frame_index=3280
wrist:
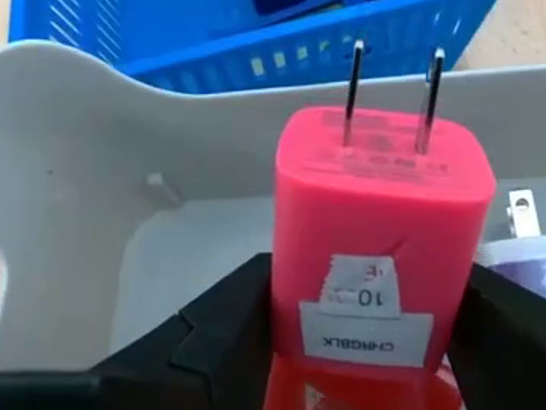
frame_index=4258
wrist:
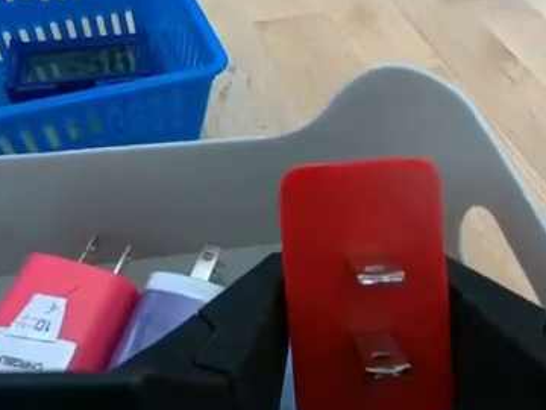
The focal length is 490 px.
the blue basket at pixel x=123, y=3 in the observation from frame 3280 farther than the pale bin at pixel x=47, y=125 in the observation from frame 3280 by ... 0.087 m
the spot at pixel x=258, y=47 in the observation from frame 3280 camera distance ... 0.133 m
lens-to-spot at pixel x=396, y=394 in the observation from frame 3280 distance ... 0.088 m
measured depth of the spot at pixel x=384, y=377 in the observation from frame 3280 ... 0.086 m
